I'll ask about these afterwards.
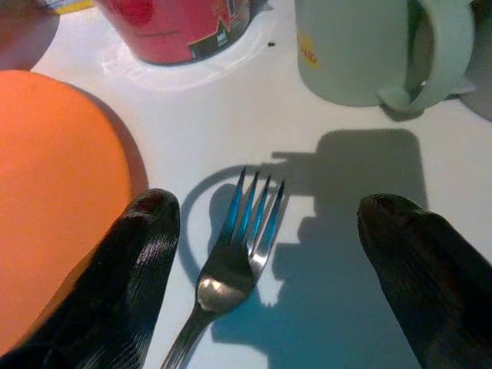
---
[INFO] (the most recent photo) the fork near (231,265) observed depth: 143 millimetres
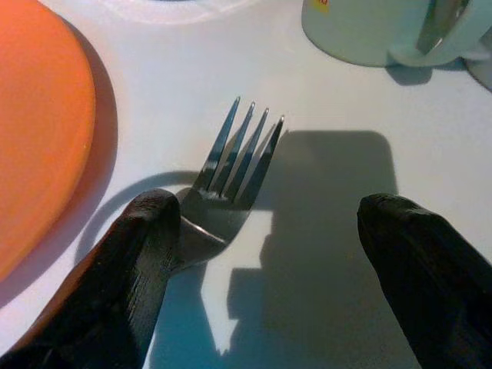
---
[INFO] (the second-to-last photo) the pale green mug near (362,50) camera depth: 137 millimetres
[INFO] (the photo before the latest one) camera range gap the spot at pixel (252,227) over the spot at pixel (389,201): 64 millimetres
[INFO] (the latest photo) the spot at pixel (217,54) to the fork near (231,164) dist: 75 millimetres
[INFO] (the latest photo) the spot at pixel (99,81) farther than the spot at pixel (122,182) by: 32 millimetres
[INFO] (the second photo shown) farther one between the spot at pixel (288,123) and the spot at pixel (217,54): the spot at pixel (217,54)
